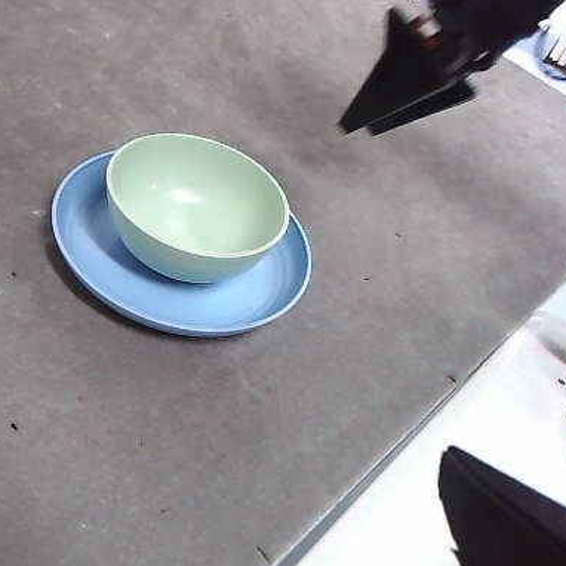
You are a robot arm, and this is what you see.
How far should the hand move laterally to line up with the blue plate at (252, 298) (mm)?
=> Right by 43 millimetres
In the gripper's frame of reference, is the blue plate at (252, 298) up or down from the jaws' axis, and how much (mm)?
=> Down by 98 millimetres
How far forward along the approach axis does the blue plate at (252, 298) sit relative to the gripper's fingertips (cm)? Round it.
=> 37 centimetres
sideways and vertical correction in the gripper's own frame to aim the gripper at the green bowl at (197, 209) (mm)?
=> Right by 2 millimetres, then down by 46 millimetres
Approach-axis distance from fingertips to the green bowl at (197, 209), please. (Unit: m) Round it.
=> 0.44 metres
